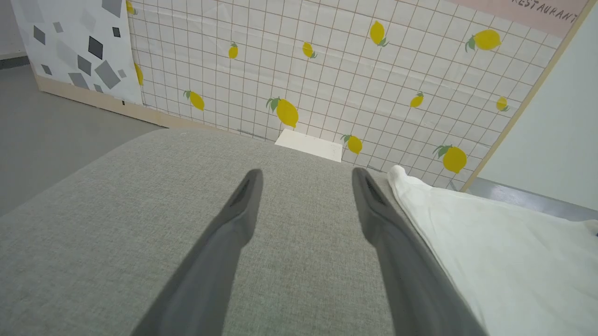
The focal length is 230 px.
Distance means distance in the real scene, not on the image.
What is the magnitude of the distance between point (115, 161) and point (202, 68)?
65.4 cm

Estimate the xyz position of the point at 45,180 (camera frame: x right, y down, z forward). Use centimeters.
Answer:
(-75.5, 6.6, 65.1)

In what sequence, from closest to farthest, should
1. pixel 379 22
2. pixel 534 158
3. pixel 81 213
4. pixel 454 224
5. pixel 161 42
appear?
pixel 81 213, pixel 454 224, pixel 379 22, pixel 161 42, pixel 534 158

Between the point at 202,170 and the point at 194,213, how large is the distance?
0.217 ft

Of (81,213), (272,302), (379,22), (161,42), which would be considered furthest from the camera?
(161,42)

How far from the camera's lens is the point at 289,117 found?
824 mm

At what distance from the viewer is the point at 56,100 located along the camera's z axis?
3.178 feet

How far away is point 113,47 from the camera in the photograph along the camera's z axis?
805 millimetres

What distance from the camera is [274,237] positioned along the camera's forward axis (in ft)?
0.616

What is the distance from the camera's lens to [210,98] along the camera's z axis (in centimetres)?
84.6

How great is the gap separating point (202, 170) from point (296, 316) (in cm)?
17.3

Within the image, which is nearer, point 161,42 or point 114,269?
point 114,269

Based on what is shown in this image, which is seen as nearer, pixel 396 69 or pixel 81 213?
pixel 81 213

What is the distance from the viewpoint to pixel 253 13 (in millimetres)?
671

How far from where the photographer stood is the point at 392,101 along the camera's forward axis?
2.378 feet

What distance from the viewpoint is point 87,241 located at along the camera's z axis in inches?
6.15

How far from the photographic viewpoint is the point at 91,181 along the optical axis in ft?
0.677

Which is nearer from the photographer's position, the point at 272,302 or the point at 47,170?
the point at 272,302

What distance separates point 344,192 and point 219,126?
741mm

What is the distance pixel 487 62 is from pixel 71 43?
141.4 cm

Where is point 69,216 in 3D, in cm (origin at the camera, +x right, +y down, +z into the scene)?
(-17.7, 4.5, 17.1)

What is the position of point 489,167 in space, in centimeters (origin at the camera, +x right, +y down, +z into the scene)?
(81.4, 3.8, 95.2)

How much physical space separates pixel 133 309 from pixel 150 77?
939mm
